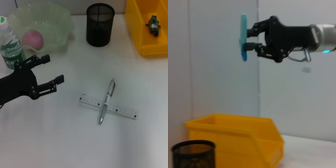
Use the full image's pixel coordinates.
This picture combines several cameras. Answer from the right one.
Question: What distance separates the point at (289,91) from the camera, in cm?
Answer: 86.6

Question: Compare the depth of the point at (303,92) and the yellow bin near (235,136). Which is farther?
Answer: point at (303,92)

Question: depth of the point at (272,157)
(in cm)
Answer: 48.2

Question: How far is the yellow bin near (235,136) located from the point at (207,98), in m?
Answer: 0.192

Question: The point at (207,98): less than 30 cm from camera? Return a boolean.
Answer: False

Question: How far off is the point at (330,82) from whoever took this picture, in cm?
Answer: 79.7

